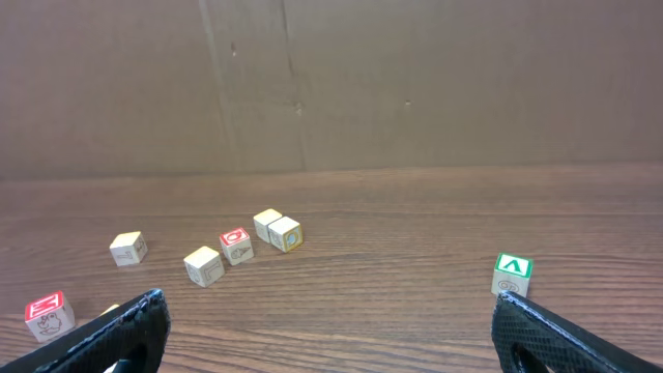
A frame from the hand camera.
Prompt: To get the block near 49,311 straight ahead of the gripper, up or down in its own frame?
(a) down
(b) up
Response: a

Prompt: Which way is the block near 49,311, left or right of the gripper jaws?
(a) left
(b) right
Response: a

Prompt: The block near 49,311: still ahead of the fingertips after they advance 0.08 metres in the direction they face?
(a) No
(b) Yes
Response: b

